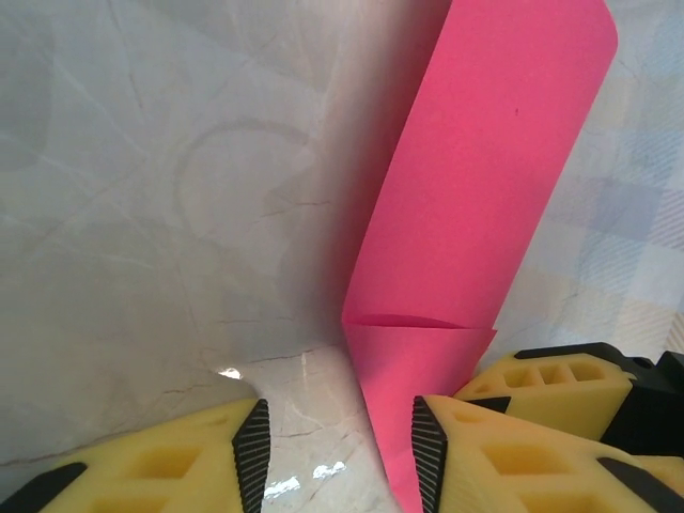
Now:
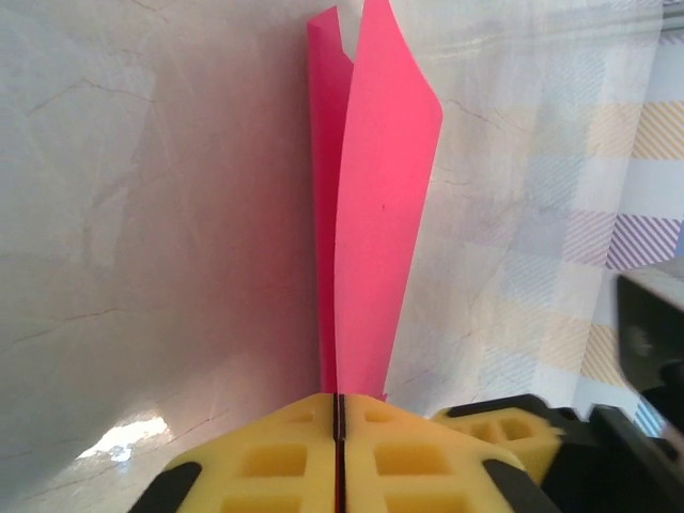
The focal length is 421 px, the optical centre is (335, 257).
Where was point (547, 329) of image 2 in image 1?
[631, 313]
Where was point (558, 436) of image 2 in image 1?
moved
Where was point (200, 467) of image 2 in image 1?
on the gripper
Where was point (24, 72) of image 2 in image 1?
out of view
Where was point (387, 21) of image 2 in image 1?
out of view
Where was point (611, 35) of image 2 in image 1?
out of view
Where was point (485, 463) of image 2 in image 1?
on the gripper
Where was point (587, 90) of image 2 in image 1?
out of view
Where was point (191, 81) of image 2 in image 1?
out of view
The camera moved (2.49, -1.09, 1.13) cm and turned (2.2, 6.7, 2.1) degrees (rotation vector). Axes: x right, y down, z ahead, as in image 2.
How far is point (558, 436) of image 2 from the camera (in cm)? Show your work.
In image 1: it moved, so can't triangulate
Depth by eye ≈ 14.3 cm
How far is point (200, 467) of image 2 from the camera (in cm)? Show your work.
In image 1: it moves with the camera, so can't triangulate
Depth by eye ≈ 6.2 cm
